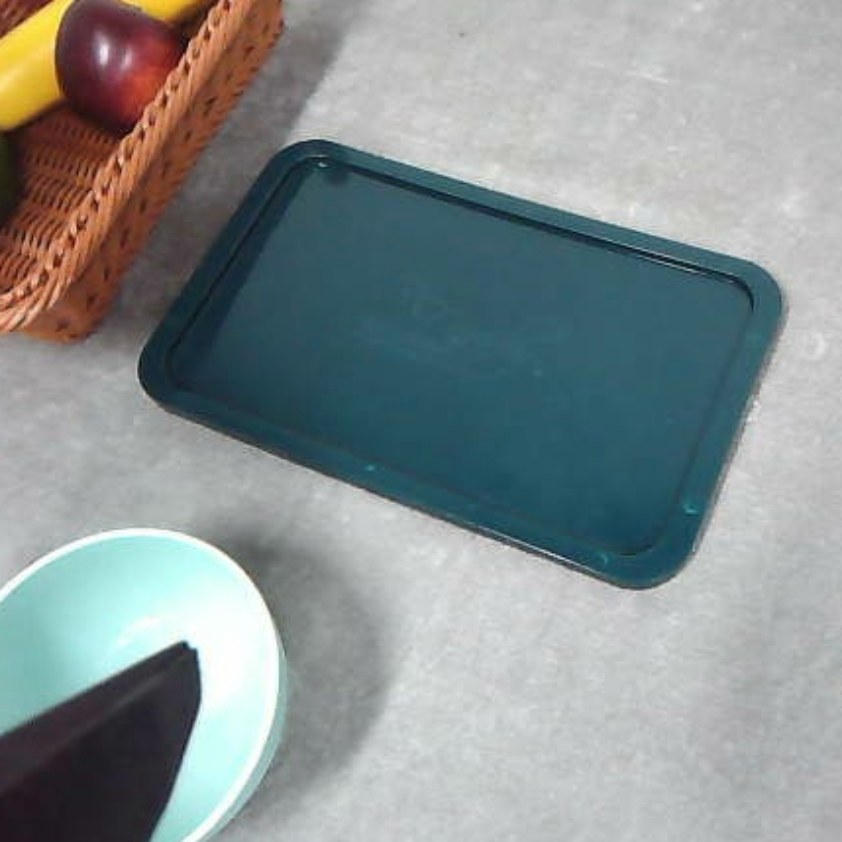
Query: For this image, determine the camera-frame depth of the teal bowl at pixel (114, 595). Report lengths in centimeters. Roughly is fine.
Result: 35 centimeters
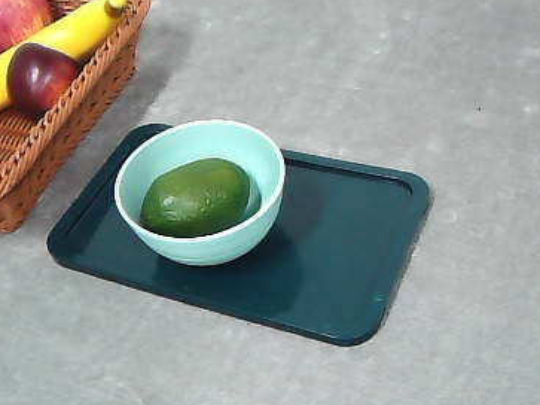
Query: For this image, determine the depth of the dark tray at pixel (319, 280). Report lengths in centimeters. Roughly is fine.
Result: 48 centimeters
